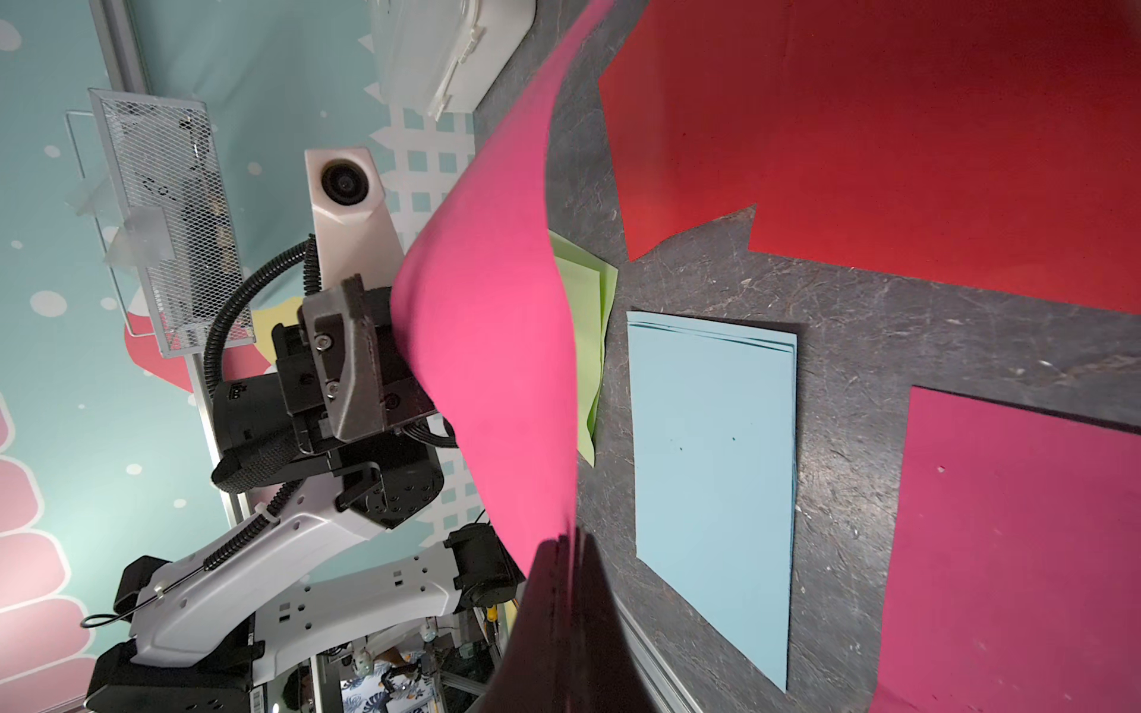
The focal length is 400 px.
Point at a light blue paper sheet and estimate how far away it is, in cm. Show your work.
Pixel: (711, 372)
Edge pixels: (711, 321), (711, 624)
Size in the image = 624 − 321 = 303 px
True size ≈ 21.9 cm
Depth = focal length × true size ÷ size in the image = 400 × 21.9 ÷ 303 = 28.9 cm
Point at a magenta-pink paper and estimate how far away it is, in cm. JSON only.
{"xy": [1012, 610], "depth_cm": 15.8}
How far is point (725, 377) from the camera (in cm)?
26.3
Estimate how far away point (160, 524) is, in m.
0.604
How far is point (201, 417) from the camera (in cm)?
59.8
